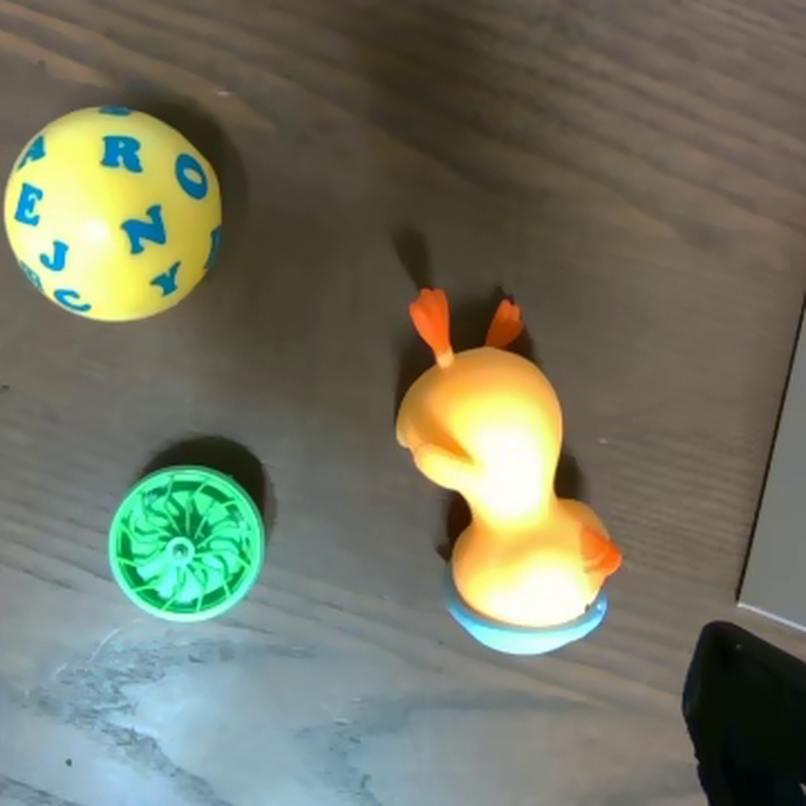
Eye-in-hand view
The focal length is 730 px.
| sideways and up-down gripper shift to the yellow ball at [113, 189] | Left: 6.0 cm, up: 3.7 cm. |
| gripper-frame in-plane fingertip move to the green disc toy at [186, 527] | Left: 4.6 cm, down: 7.0 cm. |
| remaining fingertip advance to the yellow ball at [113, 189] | 13.7 cm. |
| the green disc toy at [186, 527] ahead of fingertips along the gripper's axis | 12.7 cm. |
